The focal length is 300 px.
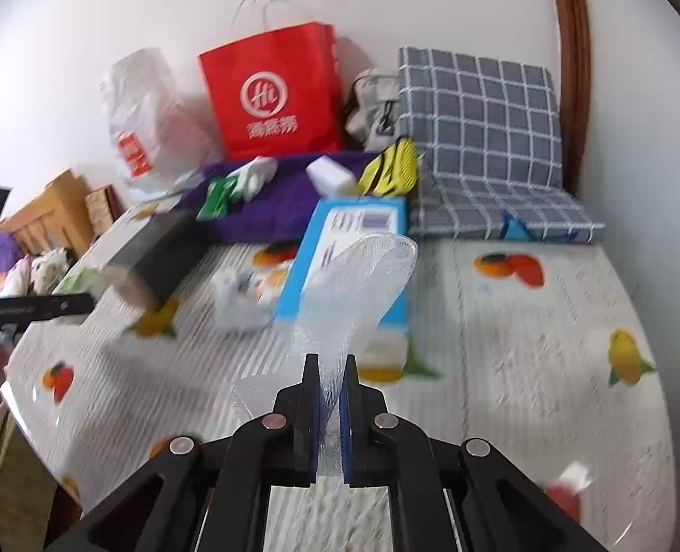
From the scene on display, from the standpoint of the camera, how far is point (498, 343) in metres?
0.218

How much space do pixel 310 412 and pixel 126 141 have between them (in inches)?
24.30

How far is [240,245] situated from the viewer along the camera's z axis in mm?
364

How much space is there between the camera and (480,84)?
1.132ft

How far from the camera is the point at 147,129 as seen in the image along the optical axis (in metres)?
0.412

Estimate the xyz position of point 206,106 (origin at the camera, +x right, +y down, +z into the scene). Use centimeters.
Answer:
(-30.5, -39.9, 55.8)

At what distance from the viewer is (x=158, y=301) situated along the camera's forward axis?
29.0cm

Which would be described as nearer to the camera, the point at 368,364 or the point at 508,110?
the point at 368,364

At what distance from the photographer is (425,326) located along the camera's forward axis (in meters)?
0.242

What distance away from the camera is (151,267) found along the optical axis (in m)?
0.277

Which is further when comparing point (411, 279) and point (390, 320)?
point (411, 279)

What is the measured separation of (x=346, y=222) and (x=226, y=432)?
0.202m

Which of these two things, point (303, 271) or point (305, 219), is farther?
point (305, 219)

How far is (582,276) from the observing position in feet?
0.846

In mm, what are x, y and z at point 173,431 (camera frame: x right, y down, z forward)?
(-134, 125, 188)

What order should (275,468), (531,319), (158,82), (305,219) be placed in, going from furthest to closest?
(158,82) > (305,219) > (531,319) > (275,468)

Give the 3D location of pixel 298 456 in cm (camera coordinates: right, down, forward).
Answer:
(-1.0, 4.5, 6.3)

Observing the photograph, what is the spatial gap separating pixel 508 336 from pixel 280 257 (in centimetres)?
25.2

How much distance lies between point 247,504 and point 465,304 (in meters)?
0.249

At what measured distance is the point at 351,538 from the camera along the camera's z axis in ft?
0.417

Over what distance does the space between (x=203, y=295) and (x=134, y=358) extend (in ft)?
0.349

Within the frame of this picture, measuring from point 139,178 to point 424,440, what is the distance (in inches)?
26.01

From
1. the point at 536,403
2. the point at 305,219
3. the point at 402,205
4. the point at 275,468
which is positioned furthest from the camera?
the point at 305,219
